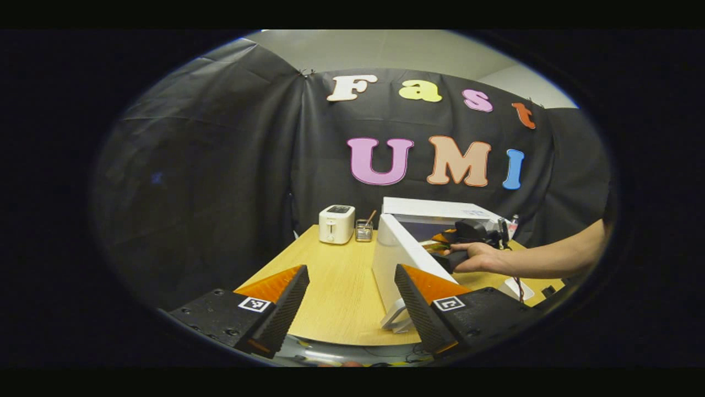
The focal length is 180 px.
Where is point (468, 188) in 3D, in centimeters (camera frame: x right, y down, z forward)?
(59.3, -8.6, 76.1)

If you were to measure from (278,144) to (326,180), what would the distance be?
0.332 meters

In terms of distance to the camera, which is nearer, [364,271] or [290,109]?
[364,271]

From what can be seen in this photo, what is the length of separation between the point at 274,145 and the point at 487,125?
1.123m

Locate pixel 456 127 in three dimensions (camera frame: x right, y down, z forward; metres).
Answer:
(0.521, -0.431, 0.699)

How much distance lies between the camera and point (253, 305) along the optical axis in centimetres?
6.6

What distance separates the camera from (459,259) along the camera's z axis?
313 millimetres

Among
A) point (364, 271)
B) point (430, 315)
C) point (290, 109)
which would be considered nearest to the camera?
point (430, 315)

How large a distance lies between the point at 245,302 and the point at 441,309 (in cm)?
10.3

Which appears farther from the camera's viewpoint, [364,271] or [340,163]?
[340,163]

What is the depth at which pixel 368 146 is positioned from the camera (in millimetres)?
820

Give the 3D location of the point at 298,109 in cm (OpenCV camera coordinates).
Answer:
(-31.1, -60.3, 83.4)

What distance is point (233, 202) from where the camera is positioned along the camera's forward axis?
1.954 feet

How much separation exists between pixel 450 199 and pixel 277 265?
33.27 inches

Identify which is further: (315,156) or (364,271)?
(315,156)

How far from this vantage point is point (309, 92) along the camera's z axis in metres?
0.804

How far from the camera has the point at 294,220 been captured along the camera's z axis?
1011mm

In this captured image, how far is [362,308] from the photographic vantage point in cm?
36.9

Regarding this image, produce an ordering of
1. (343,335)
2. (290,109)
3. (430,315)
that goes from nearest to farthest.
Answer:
(430,315) → (343,335) → (290,109)

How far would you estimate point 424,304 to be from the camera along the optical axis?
0.260 feet

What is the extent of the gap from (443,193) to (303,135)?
0.812 m

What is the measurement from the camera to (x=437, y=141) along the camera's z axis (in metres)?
0.743

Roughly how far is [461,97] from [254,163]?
1104 millimetres
